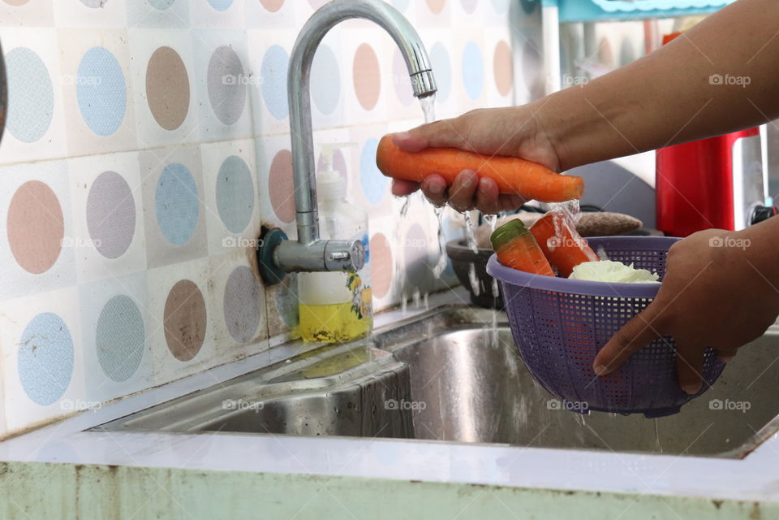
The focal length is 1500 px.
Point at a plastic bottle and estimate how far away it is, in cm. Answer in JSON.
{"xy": [337, 290], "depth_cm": 160.7}
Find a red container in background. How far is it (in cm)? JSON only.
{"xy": [710, 182], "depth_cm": 195.5}
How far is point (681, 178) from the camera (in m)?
1.962
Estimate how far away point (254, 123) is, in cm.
155.4
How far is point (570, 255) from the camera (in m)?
1.391
